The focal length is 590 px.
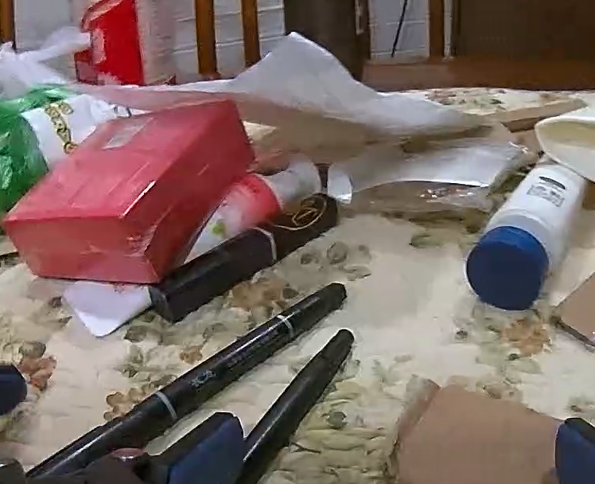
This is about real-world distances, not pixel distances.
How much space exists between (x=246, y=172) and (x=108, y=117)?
0.106 m

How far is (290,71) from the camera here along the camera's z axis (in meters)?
0.207

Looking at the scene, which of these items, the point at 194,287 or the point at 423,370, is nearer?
the point at 423,370

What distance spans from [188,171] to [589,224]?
0.188 metres

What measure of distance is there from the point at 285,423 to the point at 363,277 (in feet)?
0.293

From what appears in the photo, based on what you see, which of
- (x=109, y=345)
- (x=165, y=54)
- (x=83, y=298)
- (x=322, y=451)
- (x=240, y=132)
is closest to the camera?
(x=322, y=451)

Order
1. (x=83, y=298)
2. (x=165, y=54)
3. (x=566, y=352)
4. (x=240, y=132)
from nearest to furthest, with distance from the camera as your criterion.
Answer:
(x=566, y=352) < (x=83, y=298) < (x=240, y=132) < (x=165, y=54)

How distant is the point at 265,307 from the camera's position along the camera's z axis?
24.0 centimetres

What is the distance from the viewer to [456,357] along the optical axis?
201mm

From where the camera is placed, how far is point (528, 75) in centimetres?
52.4

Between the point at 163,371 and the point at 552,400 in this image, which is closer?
the point at 552,400

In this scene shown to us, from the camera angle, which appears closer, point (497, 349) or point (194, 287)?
point (497, 349)

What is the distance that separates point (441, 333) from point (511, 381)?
35 millimetres

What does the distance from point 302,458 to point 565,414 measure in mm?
85

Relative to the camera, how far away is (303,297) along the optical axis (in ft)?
0.800

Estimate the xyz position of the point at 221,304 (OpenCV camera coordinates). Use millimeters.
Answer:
(-32, 25, 246)

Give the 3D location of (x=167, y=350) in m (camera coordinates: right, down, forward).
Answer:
(-0.051, 0.040, 0.223)

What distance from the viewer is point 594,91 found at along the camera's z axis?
462mm

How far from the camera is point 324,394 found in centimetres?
19.4

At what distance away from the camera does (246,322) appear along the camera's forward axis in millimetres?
231

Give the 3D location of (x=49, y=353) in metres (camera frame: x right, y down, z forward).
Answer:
(-0.103, 0.043, 0.227)

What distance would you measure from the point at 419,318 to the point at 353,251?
0.057 meters

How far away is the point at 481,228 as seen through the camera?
10.88 inches
